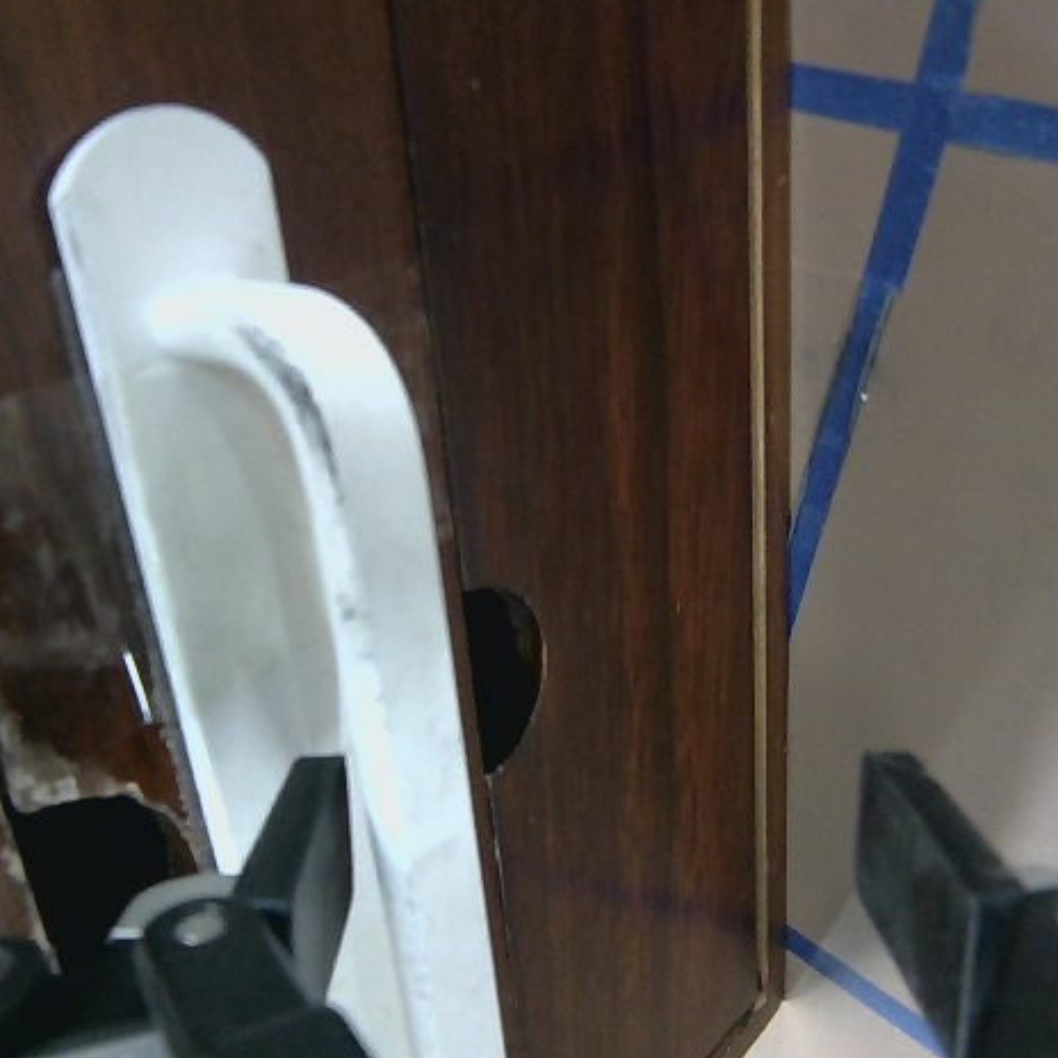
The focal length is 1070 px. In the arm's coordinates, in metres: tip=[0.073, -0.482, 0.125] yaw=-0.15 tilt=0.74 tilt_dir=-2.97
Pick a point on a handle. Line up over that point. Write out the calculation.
Handle: at (359, 669)
Spot straight below the gripper: (948, 518)
Error right in the image ≈ -0.010 m
Error up in the image ≈ 0.034 m (as if seen from straight overhead; perspective puts the point's pixel below the landing spot)
Image right, in the arm's axes = (cos(yaw), sin(yaw)) = (cos(-0.15), sin(-0.15)) = (0.989, -0.149)
Image up, in the arm's axes = (-sin(yaw), cos(yaw)) = (0.149, 0.989)
Move = error right × image right + error up × image up = -0.010 × (0.989, -0.149) + 0.034 × (0.149, 0.989) = (-0.005, 0.035) m
New position = tip + move = (0.073, -0.482) + (-0.005, 0.035) = (0.068, -0.447) m
Distance to move = √((-0.005)² + 0.035²) = 0.035 m
Lined up already (within 0.02 m)? 0.035 ≥ 0.02, so no
